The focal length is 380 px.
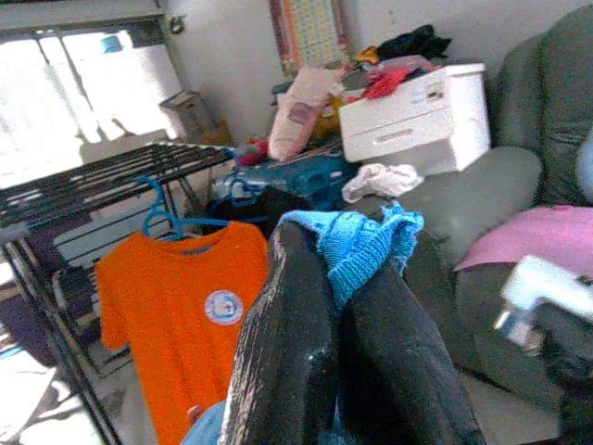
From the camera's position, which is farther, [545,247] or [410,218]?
[545,247]

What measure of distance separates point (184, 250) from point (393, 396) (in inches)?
30.11

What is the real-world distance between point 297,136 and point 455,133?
1.780 ft

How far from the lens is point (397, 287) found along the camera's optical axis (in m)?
0.066

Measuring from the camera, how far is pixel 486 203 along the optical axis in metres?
0.973

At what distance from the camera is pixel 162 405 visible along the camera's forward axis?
786mm

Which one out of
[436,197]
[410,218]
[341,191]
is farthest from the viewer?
[341,191]

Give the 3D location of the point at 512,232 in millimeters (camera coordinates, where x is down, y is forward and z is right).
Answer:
(26, 893, 509)

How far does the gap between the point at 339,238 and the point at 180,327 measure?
0.775 meters

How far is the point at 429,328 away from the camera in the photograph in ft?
0.205

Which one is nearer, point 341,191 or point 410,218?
point 410,218

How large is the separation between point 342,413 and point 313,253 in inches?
1.13

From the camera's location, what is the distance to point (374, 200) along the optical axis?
1.072 meters

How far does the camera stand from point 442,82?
98.9 cm

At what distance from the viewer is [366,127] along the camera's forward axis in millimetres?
1134

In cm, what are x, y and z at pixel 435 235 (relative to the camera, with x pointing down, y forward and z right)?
(3.6, 92.2, 33.5)

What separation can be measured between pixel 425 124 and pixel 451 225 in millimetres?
301

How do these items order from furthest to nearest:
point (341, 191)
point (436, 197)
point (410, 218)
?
point (341, 191) → point (436, 197) → point (410, 218)

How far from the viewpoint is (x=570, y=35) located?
98.4 cm

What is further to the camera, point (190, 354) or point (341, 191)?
point (341, 191)

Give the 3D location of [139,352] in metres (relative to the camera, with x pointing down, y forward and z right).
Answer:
(0.274, 0.779, -0.335)

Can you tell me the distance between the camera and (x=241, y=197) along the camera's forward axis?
93.6cm
